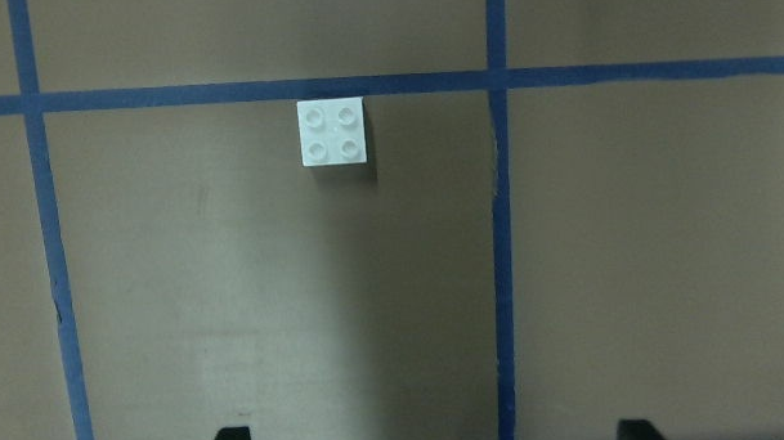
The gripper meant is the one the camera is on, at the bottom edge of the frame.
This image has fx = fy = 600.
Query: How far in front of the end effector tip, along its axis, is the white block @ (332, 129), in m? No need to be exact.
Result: Approximately 0.14 metres.
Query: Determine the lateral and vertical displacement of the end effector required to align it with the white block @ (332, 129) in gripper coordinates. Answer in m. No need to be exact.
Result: 0.04 metres left; 0.09 metres up.
